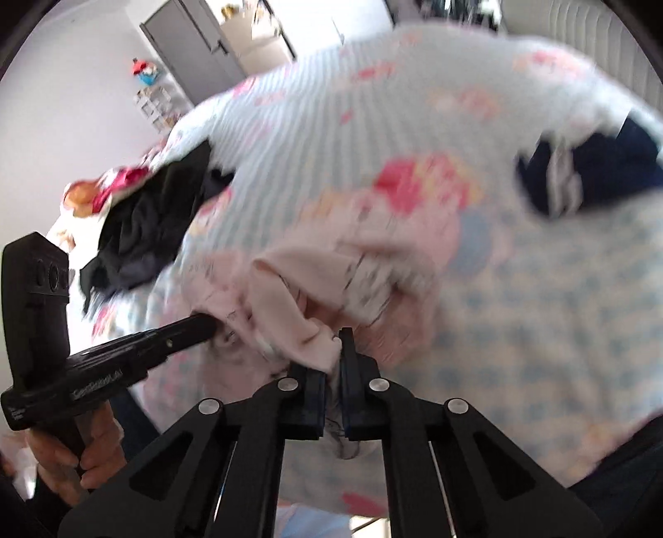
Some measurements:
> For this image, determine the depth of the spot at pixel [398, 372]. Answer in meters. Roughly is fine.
0.16m.
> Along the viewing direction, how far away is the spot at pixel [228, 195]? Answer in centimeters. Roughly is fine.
42cm.
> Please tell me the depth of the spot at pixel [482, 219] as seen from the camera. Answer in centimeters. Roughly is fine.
20cm.
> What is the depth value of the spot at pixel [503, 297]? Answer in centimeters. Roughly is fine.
15cm.
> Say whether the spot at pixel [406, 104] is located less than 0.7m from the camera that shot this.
Yep.
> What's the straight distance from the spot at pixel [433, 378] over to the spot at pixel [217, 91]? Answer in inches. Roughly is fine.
125in.
